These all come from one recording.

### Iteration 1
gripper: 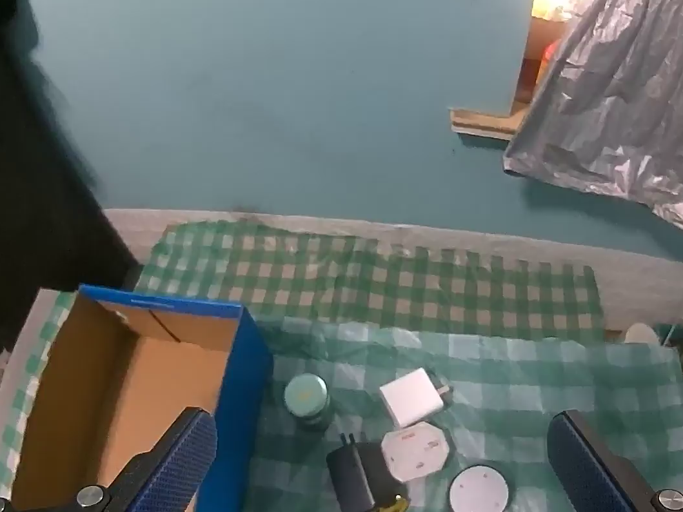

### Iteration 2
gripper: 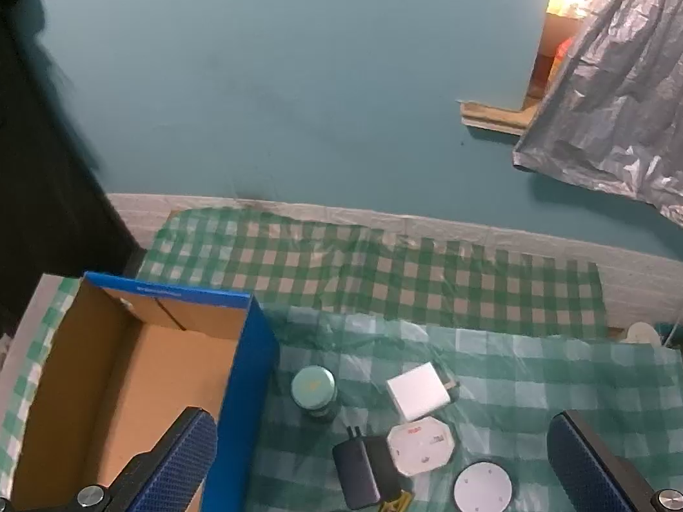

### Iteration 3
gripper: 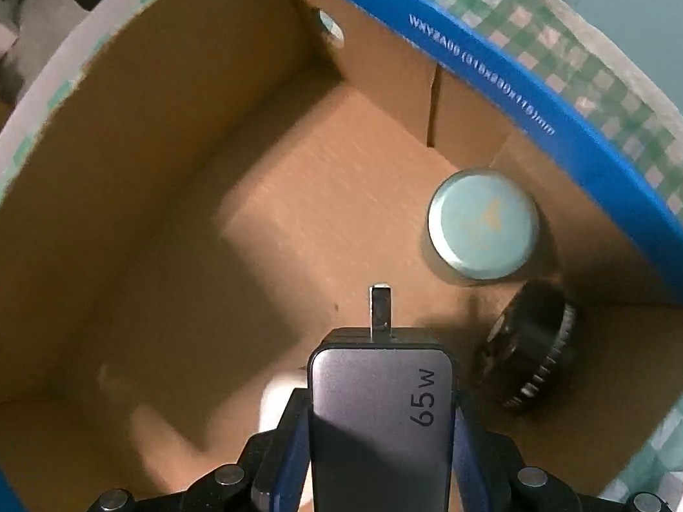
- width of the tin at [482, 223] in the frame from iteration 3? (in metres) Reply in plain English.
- About 0.043m, judging by the image.
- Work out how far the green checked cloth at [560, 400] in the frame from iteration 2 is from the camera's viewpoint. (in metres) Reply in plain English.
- About 0.405m from the camera.
